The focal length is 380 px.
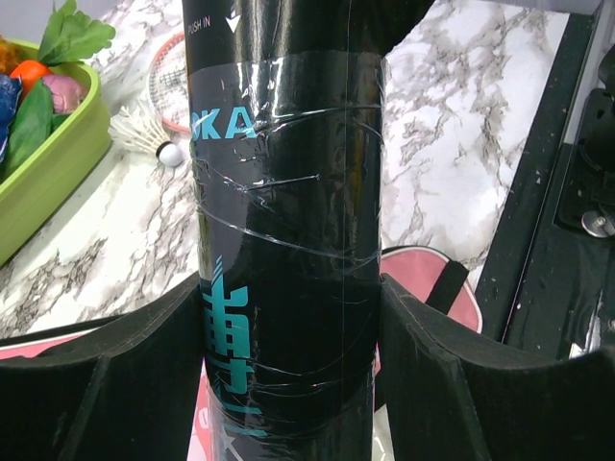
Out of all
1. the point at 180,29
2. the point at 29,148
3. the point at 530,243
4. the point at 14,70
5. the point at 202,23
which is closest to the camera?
the point at 202,23

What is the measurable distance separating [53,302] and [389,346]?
1.316ft

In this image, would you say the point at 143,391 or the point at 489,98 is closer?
the point at 143,391

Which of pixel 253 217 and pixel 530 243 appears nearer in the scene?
pixel 253 217

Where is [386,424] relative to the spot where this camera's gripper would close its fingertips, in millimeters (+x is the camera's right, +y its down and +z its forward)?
(63, 121, 126)

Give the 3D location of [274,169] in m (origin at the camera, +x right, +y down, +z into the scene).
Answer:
(-0.009, -0.017, 0.097)

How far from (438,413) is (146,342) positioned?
65 millimetres

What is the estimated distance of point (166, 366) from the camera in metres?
0.098

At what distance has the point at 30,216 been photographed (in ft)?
1.344

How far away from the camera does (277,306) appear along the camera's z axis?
0.347 ft

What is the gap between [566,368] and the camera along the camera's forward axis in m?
0.041

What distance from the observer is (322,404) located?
116 mm

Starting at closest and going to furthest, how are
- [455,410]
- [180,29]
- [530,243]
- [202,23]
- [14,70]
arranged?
[455,410]
[202,23]
[530,243]
[14,70]
[180,29]

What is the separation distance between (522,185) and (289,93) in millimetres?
379

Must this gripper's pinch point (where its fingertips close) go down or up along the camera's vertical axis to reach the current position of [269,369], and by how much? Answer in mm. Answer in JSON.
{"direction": "down", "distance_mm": 21}

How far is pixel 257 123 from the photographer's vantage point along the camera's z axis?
9.5cm

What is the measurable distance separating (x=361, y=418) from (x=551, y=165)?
1.284 feet

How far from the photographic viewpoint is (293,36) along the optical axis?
90 mm

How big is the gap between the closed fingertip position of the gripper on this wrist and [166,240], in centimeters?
30.1

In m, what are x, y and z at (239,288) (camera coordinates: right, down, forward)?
(-0.020, 0.015, 0.106)

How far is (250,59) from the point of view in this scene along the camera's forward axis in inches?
3.63

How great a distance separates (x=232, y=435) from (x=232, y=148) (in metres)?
0.091

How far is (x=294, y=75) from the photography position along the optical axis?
3.63 inches

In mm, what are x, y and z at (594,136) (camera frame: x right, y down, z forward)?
(285, -99, 373)

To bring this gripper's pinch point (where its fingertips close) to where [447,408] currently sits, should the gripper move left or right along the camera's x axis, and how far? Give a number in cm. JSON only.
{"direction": "right", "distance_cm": 3.2}

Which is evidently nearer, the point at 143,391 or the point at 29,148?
the point at 143,391

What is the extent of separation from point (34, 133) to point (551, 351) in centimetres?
54.9
